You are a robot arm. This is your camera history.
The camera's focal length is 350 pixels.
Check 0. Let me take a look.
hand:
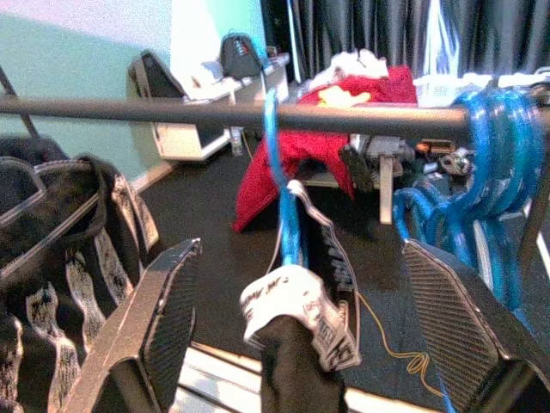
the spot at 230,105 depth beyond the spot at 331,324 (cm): 6.9
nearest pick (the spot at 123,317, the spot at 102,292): spot at 123,317
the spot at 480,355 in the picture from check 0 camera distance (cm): 7.1
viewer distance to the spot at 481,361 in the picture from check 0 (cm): 7.1
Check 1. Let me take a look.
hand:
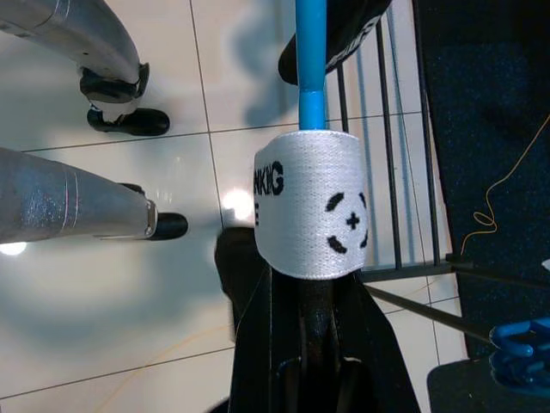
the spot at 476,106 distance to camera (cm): 102.6
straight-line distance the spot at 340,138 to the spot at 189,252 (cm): 66.0
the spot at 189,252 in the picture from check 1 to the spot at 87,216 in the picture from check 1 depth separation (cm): 35.3
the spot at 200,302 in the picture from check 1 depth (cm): 70.5
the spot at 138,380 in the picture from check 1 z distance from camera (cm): 69.1
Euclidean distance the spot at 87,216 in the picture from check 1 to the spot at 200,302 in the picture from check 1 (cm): 40.7
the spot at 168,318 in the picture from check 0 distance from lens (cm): 7.8
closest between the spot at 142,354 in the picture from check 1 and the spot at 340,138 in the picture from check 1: spot at 340,138 in the picture from check 1
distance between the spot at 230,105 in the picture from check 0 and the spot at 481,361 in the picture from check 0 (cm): 23.8
